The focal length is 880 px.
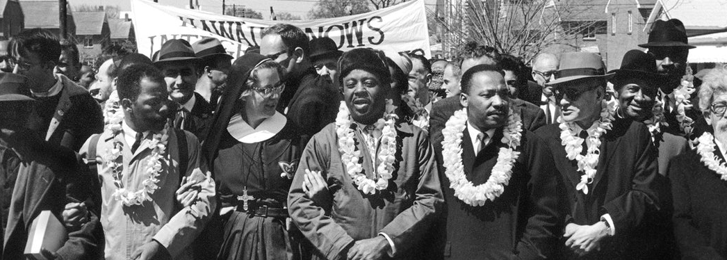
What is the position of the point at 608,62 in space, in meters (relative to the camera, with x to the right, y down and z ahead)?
(15.43, -4.27, 55.12)

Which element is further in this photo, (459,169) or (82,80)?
(82,80)

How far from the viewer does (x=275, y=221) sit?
530cm

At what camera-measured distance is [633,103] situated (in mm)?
5752

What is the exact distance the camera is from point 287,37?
254 inches

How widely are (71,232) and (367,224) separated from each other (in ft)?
5.54

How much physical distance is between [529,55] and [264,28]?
19564 mm

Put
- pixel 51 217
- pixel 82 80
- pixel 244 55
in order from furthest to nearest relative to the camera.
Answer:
pixel 82 80 > pixel 244 55 > pixel 51 217

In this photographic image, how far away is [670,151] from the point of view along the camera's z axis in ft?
18.7

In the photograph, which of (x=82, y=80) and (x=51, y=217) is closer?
(x=51, y=217)

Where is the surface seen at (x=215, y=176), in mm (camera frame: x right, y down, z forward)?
(-904, 287, 5401)

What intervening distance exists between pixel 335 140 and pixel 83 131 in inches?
75.7

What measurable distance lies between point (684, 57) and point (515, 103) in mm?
1330

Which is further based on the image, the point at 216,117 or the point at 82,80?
the point at 82,80

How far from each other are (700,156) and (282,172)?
2.48m

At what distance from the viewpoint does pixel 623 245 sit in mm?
5134

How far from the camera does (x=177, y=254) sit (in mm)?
4954

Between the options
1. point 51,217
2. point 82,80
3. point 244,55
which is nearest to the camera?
point 51,217

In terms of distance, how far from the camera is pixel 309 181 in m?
4.99

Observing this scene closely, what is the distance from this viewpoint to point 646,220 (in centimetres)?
512

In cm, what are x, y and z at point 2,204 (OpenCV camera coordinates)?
(-209, 43, 514)

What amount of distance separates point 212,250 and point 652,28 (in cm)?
391

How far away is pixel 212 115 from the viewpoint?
237 inches
